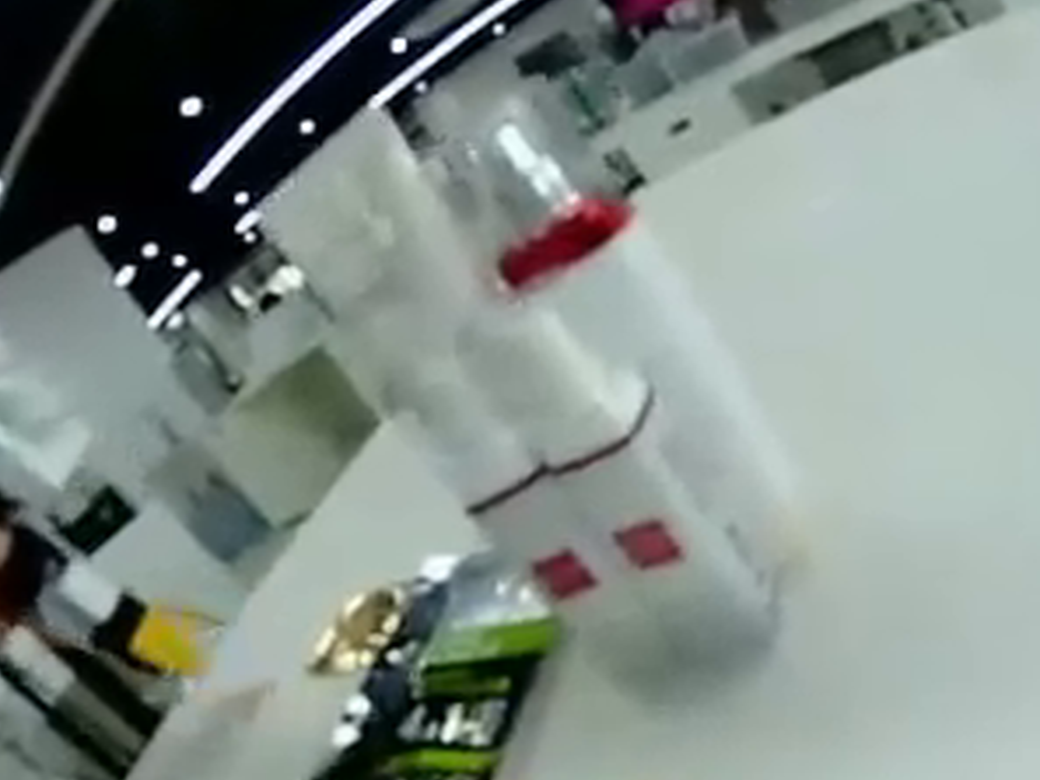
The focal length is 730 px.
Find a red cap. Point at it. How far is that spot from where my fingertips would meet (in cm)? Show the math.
Where the fingertips would meet: at (639, 776), depth ≈ 12.8 cm
Red cap: at (593, 222), depth ≈ 18.1 cm
Forward = object depth - fingertip depth = 18.1 - 12.8 = 5.3 cm
Right of the fingertips ≈ -0.7 cm
Down from the fingertips ≈ -12.1 cm
Distance = √(forward² + right² + down²) = √(5.3² + (-0.7)² + (-12.1)²) = 13.2 cm
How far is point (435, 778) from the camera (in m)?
0.241
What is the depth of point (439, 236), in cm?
19.4
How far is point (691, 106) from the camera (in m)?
2.036
